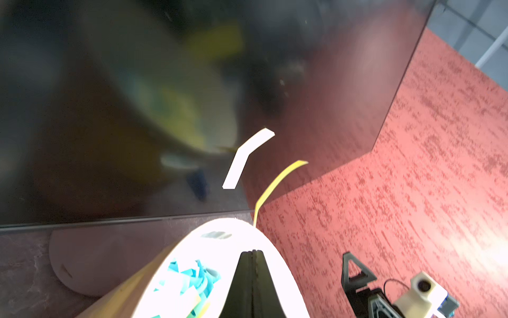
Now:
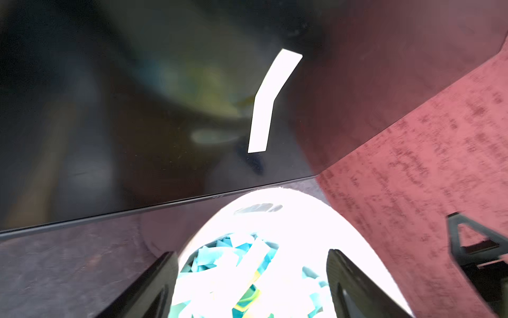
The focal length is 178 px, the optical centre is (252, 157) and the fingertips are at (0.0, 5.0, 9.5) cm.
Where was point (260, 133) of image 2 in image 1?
[233, 178]
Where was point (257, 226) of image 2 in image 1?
[204, 252]
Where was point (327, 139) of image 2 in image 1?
[266, 181]
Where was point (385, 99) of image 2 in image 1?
[311, 159]
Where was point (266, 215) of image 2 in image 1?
[215, 242]
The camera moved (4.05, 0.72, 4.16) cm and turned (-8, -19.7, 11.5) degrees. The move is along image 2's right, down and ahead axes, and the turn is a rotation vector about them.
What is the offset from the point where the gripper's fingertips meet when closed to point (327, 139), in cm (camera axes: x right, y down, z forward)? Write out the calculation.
Match in image 1: (266, 181)
Lens distortion: small
Corrected for the turn = (266, 181) rotated by (8, 19.7, -11.5) degrees = (334, 147)
Parallax in y = 147 − 139 = 8 px, too small to triangulate
Depth ≈ 27.0 cm
Right of the camera ≈ 11.4 cm
Down from the camera ≈ -2.5 cm
From the fingertips = (right, down, depth) − fingertips = (11.4, -2.5, 27.0) − (0.0, 5.0, 9.5) = (11.4, -7.5, 17.5) cm
If I closed now, would that point be between the fingertips? no
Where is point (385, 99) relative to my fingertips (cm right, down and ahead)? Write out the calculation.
Match in image 1: (311, 159)
Lens distortion: small, but non-square pixels can throw off triangulation
Depth ≈ 23.3 cm
Right of the camera ≈ 17.4 cm
Down from the camera ≈ -7.1 cm
From the fingertips = (right, down, depth) − fingertips = (17.4, -7.1, 23.3) − (0.0, 5.0, 9.5) = (17.4, -12.1, 13.8) cm
If I closed now, would that point be between the fingertips? no
